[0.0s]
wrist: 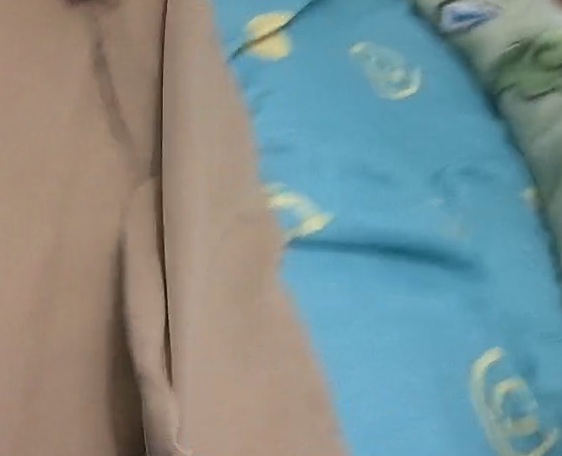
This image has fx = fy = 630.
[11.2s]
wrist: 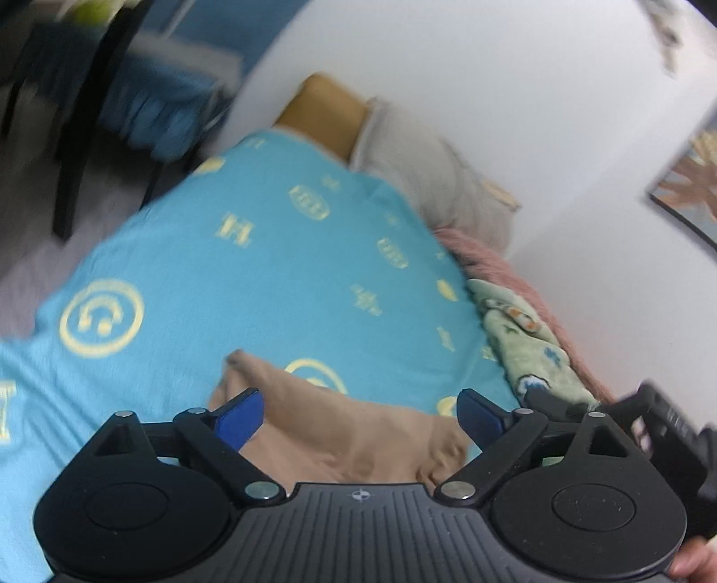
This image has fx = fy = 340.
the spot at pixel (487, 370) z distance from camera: 635 millimetres
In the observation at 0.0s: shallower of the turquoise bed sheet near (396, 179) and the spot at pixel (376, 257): The spot at pixel (376, 257)
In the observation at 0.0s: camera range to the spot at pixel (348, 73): 529 millimetres
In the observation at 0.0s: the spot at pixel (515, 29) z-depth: 662 millimetres
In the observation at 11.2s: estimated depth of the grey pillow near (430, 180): 920 millimetres
